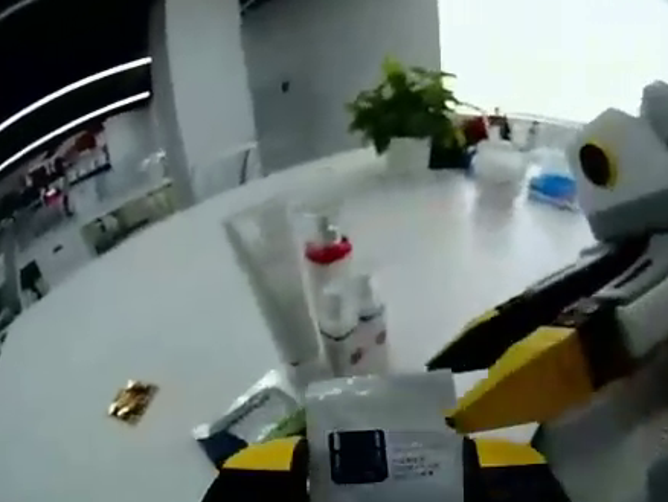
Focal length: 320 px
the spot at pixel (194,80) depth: 2240 mm
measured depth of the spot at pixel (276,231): 262 mm
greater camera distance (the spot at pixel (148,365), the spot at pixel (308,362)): The spot at pixel (148,365)
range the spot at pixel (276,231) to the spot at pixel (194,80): 2691 mm
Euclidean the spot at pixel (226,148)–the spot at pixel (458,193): 2403 mm
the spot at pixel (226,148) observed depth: 2677 mm
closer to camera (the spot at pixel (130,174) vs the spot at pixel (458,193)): The spot at pixel (458,193)
